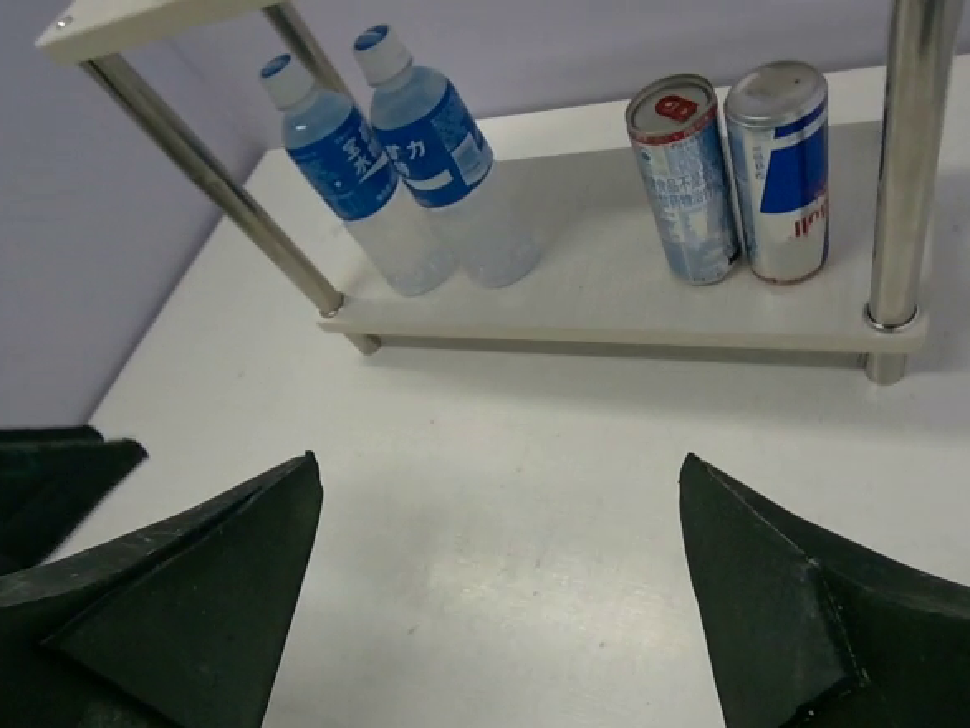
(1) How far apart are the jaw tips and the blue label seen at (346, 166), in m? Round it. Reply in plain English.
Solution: Straight-line range from the fingertips to the blue label seen at (346, 166): 0.38 m.
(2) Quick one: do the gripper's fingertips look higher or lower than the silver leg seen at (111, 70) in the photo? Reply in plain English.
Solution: The gripper's fingertips are lower in the photo.
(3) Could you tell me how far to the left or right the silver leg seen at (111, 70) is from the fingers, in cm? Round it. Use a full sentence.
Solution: The lateral offset of the silver leg seen at (111, 70) from the gripper fingertips is 26 cm to the left.
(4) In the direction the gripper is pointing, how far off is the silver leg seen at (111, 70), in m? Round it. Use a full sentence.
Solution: The approach depth from the fingertips to the silver leg seen at (111, 70) is about 0.34 m.
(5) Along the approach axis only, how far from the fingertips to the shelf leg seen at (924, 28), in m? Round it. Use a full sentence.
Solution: The remaining forward travel before the fingers are even with the shelf leg seen at (924, 28) is 0.18 m.
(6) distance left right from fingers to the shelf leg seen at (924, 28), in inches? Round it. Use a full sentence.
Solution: The left/right displacement of the shelf leg seen at (924, 28) relative to the tool tip is 6 in to the right.
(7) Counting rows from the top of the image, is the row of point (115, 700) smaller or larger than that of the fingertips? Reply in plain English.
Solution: The row number is larger for point (115, 700).
